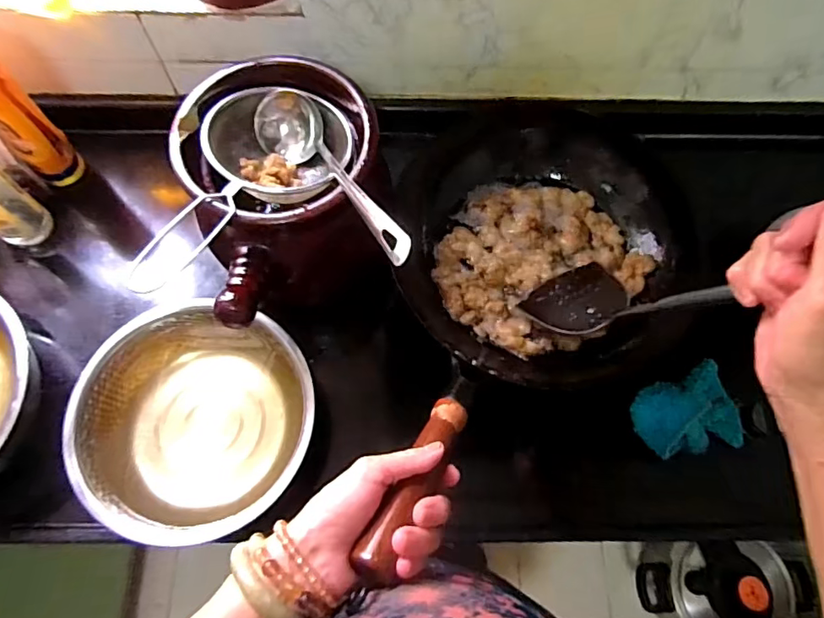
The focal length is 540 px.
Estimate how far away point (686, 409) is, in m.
0.57
